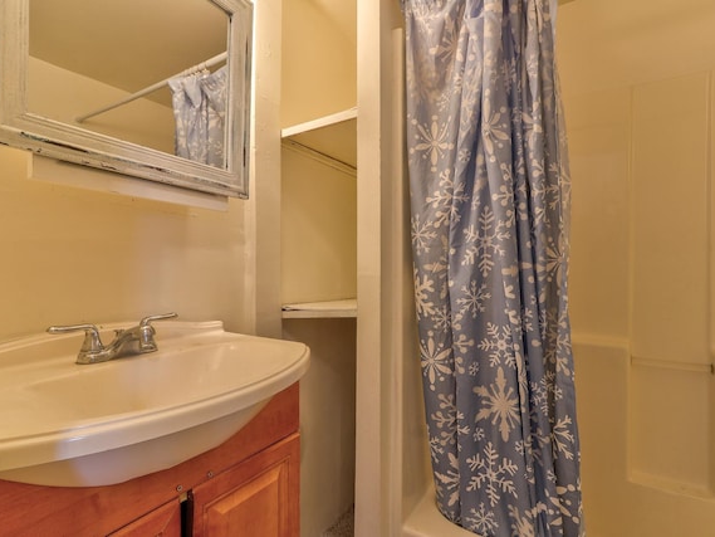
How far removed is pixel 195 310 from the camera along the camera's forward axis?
0.87m

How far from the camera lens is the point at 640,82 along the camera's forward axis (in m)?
1.08

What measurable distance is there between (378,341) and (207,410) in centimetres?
53

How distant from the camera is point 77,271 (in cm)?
67

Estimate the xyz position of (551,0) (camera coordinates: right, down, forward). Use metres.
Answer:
(0.50, -0.69, 0.81)

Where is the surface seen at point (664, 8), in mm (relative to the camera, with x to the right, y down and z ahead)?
(1052, -889, 1050)

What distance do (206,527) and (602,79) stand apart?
168 cm

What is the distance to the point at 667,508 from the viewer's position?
3.28ft

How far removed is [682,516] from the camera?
981 millimetres

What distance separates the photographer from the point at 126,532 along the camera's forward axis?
412mm

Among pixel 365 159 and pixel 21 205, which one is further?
pixel 365 159

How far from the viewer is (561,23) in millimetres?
1210

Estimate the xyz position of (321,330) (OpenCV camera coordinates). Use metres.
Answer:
(-0.13, 0.23, 1.22)

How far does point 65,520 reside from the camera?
370mm

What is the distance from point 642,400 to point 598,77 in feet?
3.81

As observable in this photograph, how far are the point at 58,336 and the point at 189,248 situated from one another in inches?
12.5

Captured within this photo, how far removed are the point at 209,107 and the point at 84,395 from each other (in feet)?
2.28

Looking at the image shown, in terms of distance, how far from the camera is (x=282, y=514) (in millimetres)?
621

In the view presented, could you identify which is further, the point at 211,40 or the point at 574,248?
the point at 574,248

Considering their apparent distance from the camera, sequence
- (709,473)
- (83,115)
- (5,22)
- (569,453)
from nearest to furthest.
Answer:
(5,22) < (83,115) < (569,453) < (709,473)

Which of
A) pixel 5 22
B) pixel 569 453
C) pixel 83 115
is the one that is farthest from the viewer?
pixel 569 453

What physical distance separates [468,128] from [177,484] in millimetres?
933

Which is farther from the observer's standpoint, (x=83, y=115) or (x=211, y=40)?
(x=211, y=40)
